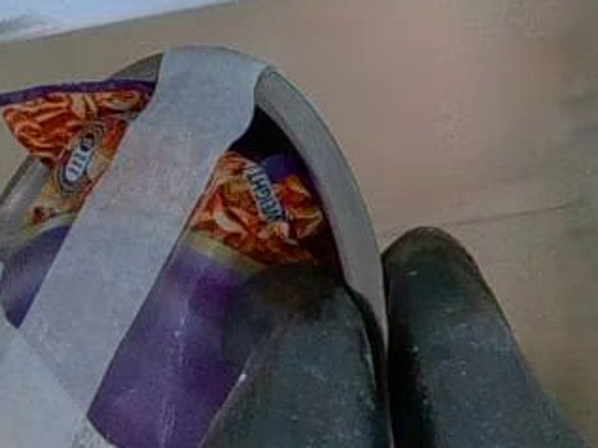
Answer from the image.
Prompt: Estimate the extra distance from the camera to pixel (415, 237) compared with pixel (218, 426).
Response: The distance from the camera to pixel (415, 237) exceeds that to pixel (218, 426) by 3.2 centimetres.

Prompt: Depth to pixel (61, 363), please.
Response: The camera's distance to pixel (61, 363) comes out to 12.8 centimetres.

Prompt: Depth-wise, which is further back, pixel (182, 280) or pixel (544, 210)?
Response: Between pixel (544, 210) and pixel (182, 280), the one that lies farther from the camera is pixel (544, 210).

